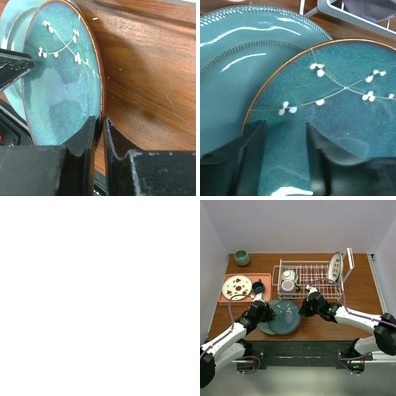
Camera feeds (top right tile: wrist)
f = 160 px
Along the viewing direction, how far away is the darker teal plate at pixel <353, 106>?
179mm
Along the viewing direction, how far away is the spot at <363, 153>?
187mm
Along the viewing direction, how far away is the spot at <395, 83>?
170mm
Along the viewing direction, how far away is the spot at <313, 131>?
114mm
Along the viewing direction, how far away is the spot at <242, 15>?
117mm
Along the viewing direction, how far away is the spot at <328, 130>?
179mm
